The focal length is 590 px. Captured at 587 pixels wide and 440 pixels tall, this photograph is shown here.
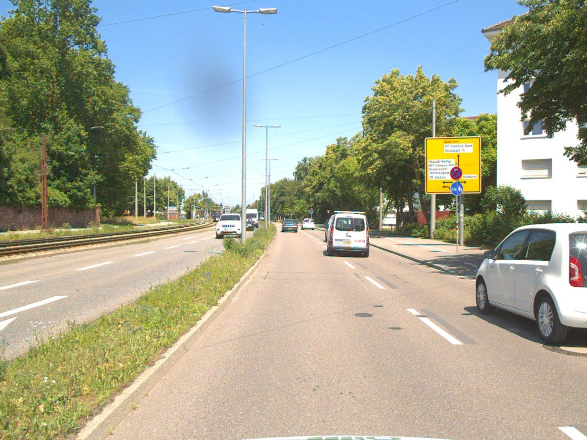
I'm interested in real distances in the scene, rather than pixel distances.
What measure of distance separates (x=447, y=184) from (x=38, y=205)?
123 feet

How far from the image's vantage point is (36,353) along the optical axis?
5.92 meters

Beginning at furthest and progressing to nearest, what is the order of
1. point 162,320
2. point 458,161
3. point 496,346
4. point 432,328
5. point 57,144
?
1. point 57,144
2. point 458,161
3. point 432,328
4. point 162,320
5. point 496,346

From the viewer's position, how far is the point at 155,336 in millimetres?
6505

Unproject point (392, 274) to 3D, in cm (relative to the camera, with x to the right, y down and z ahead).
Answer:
(275, 145, 1644)

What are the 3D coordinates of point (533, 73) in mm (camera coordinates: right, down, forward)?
(7397, -4293, 17892)

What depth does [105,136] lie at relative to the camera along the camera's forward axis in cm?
7269

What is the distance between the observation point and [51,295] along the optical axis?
1137cm

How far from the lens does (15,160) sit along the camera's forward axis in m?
50.0

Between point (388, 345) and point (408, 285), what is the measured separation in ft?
22.7

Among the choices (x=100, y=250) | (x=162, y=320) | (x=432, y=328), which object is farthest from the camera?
(x=100, y=250)

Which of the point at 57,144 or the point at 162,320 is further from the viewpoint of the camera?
the point at 57,144

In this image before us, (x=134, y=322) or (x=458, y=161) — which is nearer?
(x=134, y=322)

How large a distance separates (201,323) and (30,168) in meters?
49.5

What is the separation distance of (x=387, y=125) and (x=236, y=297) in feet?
134

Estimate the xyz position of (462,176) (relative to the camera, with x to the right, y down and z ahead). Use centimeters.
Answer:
(930, -229, 3211)

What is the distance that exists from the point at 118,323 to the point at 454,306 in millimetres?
5749

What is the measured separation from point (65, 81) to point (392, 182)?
36.9 m

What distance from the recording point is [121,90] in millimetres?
74666

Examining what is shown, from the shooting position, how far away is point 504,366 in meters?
5.98

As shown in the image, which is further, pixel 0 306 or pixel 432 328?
pixel 0 306

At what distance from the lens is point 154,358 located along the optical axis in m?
5.79

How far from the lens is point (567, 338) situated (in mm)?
6895
